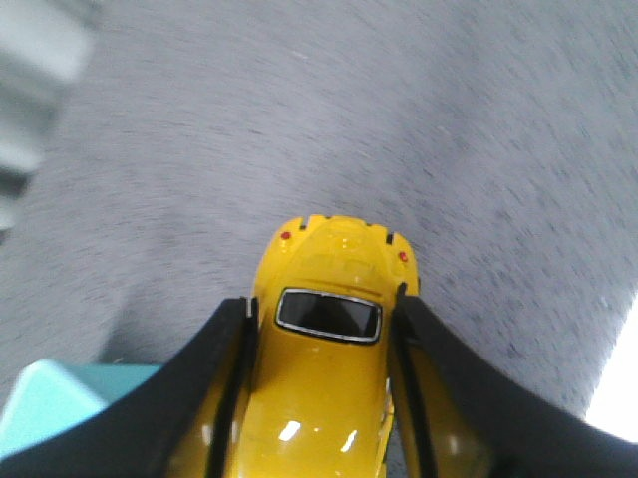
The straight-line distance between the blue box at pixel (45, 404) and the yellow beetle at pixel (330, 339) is 8.7 inches.
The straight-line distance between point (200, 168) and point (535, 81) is 9.2 inches.
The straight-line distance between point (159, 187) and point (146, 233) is 1.4 inches.
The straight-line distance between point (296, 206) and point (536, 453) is 11.1 inches.
